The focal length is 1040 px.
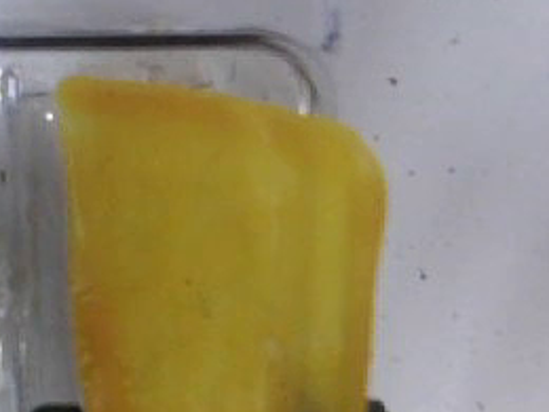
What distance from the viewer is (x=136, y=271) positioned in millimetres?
147

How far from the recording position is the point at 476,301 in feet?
0.593

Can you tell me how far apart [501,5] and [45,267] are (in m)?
0.084

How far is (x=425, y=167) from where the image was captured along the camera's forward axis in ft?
0.566

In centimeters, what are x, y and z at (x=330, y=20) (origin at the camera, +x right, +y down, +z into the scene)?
(0.9, -2.9, 16.4)

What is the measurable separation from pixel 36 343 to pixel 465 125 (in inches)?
3.08

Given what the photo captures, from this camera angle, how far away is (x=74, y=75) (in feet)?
0.516

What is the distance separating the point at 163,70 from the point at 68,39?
0.050ft

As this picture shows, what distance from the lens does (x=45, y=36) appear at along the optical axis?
15.6 cm

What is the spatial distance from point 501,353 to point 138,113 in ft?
0.264

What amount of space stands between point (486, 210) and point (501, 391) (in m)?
0.033

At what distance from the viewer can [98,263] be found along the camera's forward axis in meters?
0.156

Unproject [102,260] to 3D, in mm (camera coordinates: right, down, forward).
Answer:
(-26, 8, 155)

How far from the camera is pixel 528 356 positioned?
185mm

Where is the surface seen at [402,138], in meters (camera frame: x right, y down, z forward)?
(0.021, -0.011, 0.171)

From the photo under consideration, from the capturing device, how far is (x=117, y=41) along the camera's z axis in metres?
0.158

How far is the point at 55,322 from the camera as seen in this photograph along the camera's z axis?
0.167 metres

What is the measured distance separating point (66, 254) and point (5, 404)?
0.028 meters
